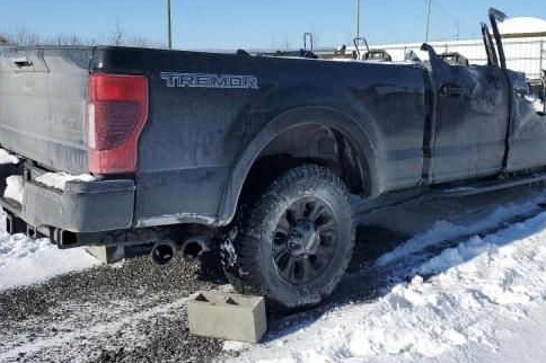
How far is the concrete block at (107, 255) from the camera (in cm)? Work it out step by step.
Opposite edges: (86, 251), (124, 251)
True size ≈ 22.7 cm
Size in pixels = 124 - 86 = 38 px
Focal length ≈ 580 px
Distance from the camera = focal length · true size / size in pixels = 580 · 22.7 / 38 = 346.5 cm
